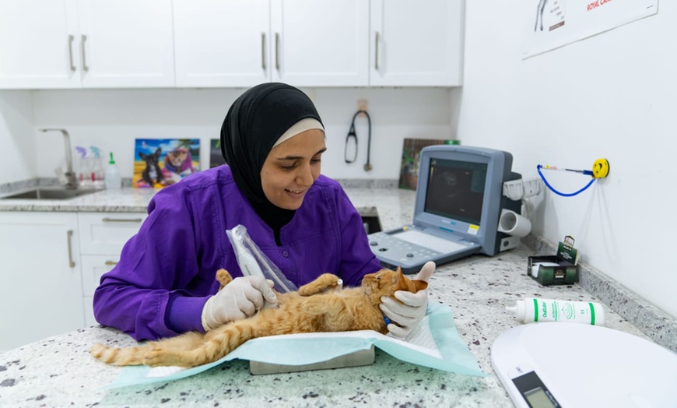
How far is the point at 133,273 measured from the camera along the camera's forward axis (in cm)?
109

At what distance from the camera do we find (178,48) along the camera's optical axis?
9.04 ft

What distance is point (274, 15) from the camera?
2699 mm

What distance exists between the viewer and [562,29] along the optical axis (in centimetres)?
151

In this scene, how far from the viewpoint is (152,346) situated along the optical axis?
0.89 meters

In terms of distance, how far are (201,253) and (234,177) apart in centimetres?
22

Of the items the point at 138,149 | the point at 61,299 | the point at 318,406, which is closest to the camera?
the point at 318,406

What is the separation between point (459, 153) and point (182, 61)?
181 centimetres

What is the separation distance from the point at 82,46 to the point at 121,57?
0.23 meters

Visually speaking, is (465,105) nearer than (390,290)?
No

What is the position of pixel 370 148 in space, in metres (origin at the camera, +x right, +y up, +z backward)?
(0.22, 0.37, -3.17)

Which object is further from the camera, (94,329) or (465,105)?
(465,105)

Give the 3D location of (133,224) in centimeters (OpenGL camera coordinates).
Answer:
(-111, -11, -258)

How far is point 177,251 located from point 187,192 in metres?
0.15

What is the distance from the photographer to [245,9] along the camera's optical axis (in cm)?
269

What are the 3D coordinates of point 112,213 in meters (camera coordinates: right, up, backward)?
(-1.22, -0.05, -2.56)

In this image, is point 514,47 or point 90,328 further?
point 514,47

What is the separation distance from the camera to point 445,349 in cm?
91

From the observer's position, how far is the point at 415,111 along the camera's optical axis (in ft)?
10.3

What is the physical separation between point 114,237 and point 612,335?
2.41 meters

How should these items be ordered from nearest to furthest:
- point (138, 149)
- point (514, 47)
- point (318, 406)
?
point (318, 406), point (514, 47), point (138, 149)

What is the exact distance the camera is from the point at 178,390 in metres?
0.80

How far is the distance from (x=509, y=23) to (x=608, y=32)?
0.73m
